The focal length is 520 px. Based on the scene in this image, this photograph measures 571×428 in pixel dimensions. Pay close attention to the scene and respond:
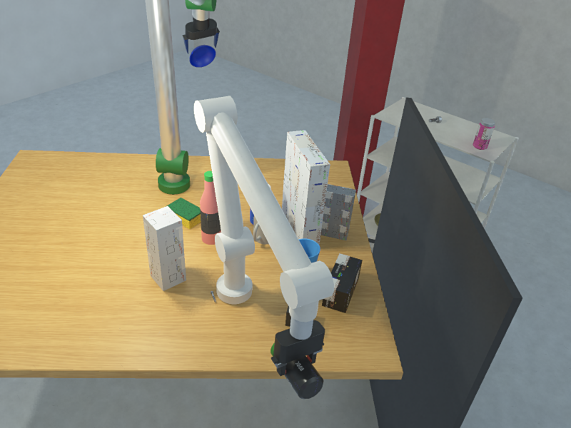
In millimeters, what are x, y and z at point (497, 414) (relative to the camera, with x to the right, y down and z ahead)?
(895, 844, 2175)

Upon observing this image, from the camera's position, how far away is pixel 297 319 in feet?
3.257

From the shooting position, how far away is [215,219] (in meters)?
1.482

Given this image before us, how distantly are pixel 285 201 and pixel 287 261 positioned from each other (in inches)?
25.81

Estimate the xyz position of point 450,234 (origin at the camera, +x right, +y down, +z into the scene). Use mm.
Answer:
(448, 55, 1398)

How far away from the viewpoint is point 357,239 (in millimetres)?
1599

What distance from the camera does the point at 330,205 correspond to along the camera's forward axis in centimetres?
152.7

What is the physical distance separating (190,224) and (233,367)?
52.7 cm

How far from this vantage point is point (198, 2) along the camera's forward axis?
1.666 m

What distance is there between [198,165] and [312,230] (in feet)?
1.955

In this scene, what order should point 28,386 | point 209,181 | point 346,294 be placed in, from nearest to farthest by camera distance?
point 346,294
point 209,181
point 28,386

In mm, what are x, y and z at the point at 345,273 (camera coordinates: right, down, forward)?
(158, 158, 1366)

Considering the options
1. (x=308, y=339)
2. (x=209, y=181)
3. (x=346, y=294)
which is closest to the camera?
(x=308, y=339)

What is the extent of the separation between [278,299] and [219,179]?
0.378 metres

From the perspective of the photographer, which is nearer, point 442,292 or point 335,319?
point 335,319

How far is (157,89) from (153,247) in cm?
49.8

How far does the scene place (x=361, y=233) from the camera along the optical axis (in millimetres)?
1623

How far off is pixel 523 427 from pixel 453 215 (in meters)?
1.273

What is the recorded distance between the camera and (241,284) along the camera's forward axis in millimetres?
1341

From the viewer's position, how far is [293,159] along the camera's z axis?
148.8 centimetres

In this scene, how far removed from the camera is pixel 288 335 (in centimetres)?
103.6

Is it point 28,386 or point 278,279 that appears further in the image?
point 28,386

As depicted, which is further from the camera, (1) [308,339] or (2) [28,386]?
(2) [28,386]
